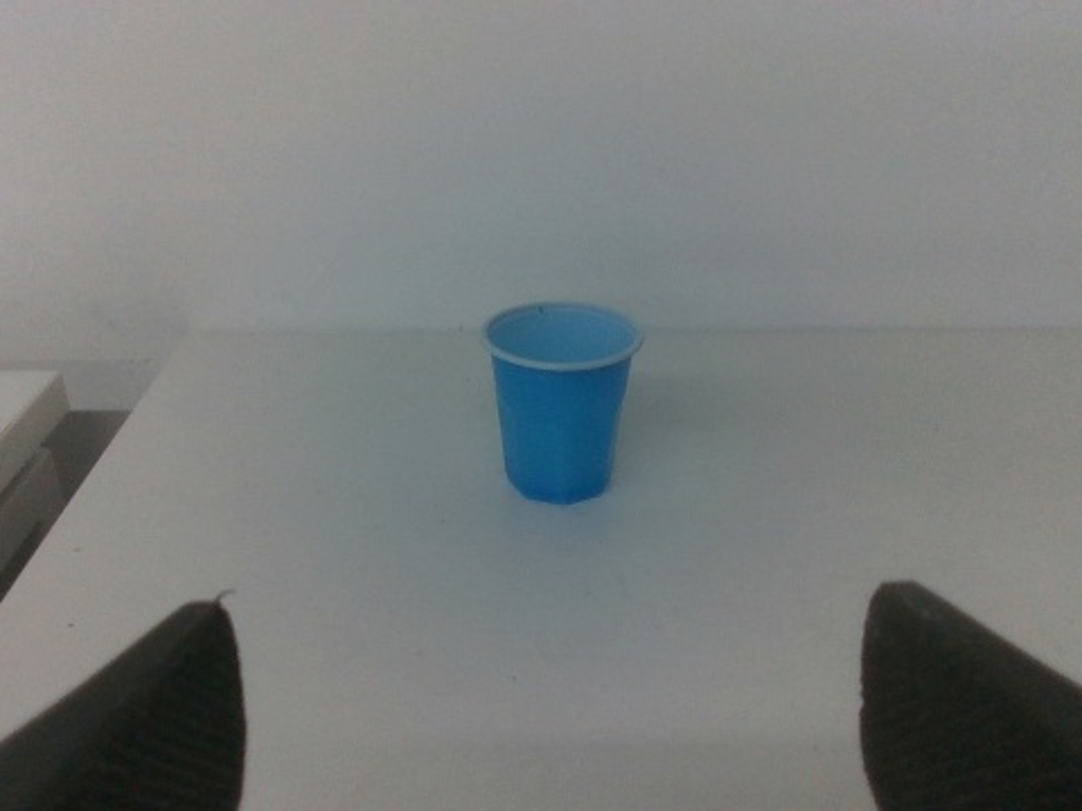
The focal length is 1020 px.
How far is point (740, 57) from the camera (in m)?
0.571
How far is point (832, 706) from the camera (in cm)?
35.0
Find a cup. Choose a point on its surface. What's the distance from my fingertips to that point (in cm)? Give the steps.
Where the fingertips would meet: pixel (561, 655), depth ≈ 11.9 cm
Cup: pixel (562, 402), depth ≈ 43.0 cm
Ahead = object depth - fingertip depth = 43.0 - 11.9 = 31.1 cm
Right of the fingertips ≈ 1.0 cm
Down from the fingertips ≈ -3.2 cm
Distance = √(ahead² + right² + down²) = √(31.1² + 1.0² + (-3.2)²) = 31.3 cm
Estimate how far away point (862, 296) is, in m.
0.645
